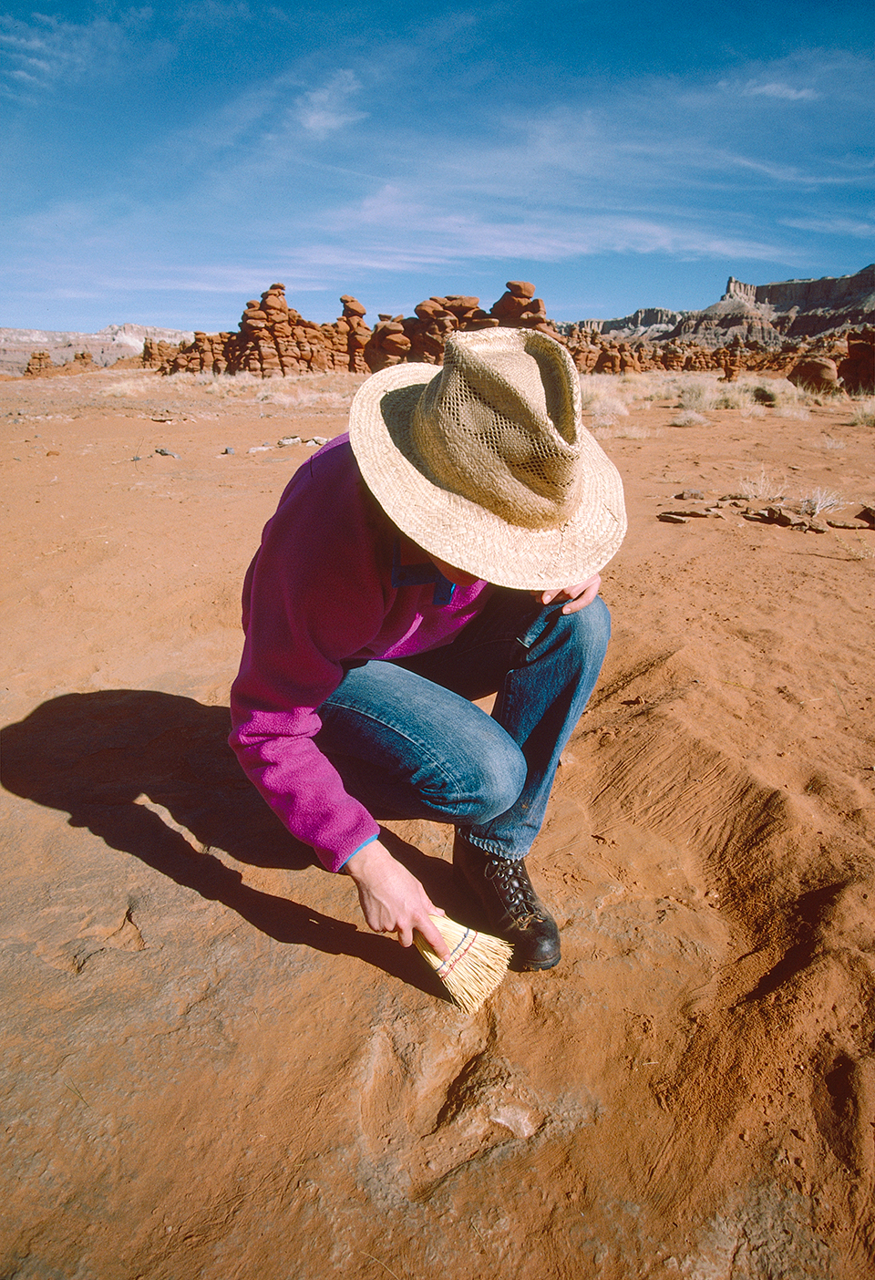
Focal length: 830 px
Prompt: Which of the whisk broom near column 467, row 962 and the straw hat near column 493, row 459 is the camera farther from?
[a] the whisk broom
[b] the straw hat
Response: [a] the whisk broom

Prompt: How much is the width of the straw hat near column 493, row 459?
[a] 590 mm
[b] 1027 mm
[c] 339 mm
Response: [c] 339 mm

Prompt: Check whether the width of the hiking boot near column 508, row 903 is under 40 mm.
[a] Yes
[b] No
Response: [b] No

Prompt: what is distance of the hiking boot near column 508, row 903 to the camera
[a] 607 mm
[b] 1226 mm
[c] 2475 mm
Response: [b] 1226 mm

